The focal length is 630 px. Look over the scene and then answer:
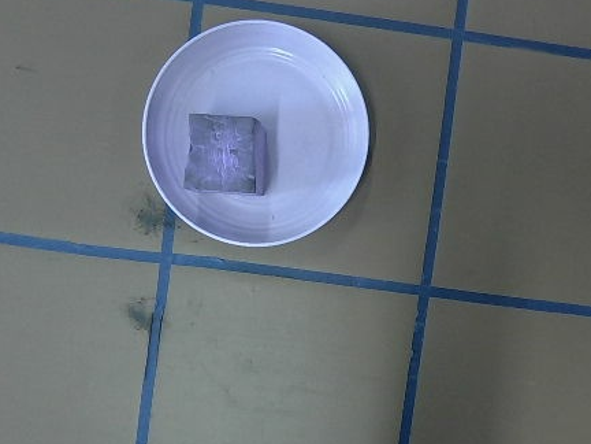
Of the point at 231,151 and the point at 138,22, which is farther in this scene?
the point at 138,22

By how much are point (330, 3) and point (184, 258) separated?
270 millimetres

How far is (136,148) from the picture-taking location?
59.9 cm

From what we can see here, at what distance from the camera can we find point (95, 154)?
0.601 meters

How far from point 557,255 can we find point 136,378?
1.334 feet

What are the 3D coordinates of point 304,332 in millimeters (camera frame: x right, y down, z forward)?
(8, 102, 584)

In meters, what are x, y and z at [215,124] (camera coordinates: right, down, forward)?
(-0.065, -0.080, 0.532)

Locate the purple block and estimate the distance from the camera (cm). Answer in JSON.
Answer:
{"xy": [227, 155], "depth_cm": 53.1}

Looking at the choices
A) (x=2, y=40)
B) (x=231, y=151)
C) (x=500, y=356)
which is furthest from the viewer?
(x=2, y=40)

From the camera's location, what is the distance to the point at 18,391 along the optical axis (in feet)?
1.964

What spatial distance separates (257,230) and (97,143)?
16.8 centimetres

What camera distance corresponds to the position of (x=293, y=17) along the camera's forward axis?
59.3 centimetres

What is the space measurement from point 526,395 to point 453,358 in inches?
3.02

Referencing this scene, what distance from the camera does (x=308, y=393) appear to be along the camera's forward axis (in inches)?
22.90

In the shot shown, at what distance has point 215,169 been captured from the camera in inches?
20.91

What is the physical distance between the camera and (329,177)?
581 mm

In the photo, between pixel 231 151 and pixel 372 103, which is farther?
pixel 372 103

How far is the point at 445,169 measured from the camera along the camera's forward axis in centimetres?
58.0
